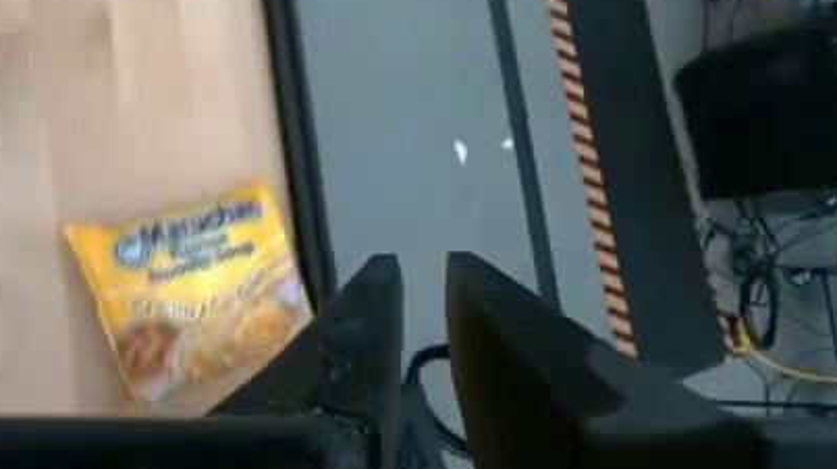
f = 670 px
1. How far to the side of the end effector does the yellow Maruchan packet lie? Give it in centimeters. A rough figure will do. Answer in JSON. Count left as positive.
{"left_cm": 11}
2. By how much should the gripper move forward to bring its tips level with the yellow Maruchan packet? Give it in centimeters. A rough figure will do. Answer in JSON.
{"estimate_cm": 26}
